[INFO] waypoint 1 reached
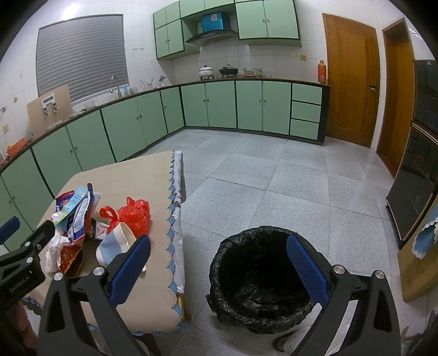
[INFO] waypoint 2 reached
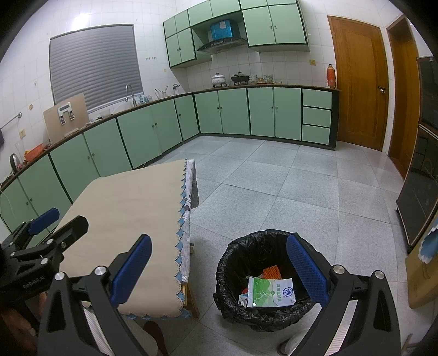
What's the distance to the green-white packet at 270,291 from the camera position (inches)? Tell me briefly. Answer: The green-white packet at 270,291 appears at a camera distance of 18.8 inches.
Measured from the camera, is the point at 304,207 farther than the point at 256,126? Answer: No
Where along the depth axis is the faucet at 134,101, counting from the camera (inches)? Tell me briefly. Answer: The camera sees the faucet at 134,101 at a depth of 78.8 inches.
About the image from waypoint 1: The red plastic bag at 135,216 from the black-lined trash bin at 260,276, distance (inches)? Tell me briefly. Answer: The red plastic bag at 135,216 and the black-lined trash bin at 260,276 are 22.2 inches apart.
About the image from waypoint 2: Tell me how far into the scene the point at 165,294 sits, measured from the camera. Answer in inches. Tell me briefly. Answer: From the lens, the point at 165,294 is about 9.6 inches away.
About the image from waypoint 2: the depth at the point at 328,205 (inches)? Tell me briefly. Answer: The distance from the camera to the point at 328,205 is 40.9 inches.
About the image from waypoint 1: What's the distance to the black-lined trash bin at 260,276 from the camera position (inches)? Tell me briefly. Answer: The black-lined trash bin at 260,276 is at a depth of 23.9 inches.
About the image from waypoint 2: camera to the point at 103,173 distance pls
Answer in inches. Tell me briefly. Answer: Measured from the camera, the point at 103,173 is 61.5 inches away.
